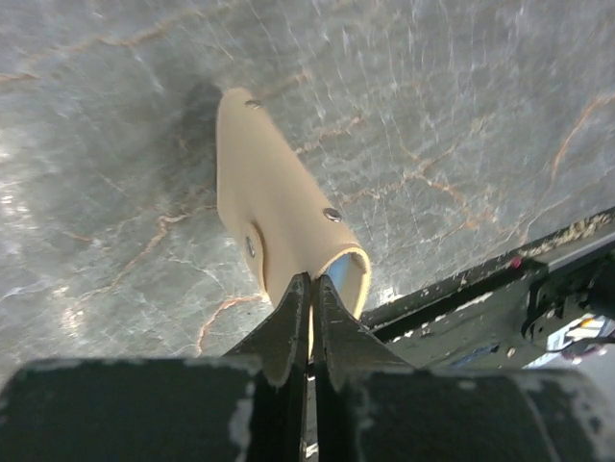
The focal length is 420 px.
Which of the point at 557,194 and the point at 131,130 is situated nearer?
the point at 131,130

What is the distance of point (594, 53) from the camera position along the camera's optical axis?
0.34 meters

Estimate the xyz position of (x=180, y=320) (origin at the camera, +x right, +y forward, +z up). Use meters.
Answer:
(-0.076, 0.249, -0.053)

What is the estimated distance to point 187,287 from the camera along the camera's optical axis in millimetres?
245

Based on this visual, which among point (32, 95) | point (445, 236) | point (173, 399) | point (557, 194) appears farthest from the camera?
point (557, 194)

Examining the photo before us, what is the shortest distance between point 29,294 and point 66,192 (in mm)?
55

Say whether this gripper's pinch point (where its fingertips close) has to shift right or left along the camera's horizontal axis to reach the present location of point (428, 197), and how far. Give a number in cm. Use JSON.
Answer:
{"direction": "right", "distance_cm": 8.7}

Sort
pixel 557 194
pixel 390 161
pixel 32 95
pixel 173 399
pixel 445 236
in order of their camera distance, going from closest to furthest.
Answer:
pixel 173 399, pixel 32 95, pixel 390 161, pixel 445 236, pixel 557 194

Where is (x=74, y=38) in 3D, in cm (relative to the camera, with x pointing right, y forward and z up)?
(-10.3, 18.6, 8.5)

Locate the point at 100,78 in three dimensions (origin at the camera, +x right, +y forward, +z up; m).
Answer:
(-0.096, 0.194, 0.071)

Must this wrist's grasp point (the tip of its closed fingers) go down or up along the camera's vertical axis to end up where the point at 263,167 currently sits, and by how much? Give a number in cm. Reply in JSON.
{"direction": "up", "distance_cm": 4.5}

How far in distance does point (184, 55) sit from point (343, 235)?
0.13 m

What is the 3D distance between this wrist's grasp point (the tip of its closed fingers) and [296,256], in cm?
1.3

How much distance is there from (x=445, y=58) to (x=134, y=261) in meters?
0.23

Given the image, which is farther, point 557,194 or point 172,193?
point 557,194

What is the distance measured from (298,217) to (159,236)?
0.11 meters

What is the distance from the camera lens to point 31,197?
197mm

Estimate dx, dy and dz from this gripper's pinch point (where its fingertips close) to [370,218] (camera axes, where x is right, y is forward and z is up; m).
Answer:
(0.042, 0.137, 0.028)

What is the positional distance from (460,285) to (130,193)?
27.6 centimetres

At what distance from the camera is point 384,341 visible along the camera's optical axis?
0.33 m

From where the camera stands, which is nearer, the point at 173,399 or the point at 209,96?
the point at 173,399

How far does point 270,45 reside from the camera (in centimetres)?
22.3

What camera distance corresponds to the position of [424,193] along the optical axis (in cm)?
30.1

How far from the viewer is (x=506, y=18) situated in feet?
0.94

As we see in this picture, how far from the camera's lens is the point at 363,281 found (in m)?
0.15

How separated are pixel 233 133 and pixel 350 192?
102mm

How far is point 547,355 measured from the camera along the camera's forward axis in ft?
1.46
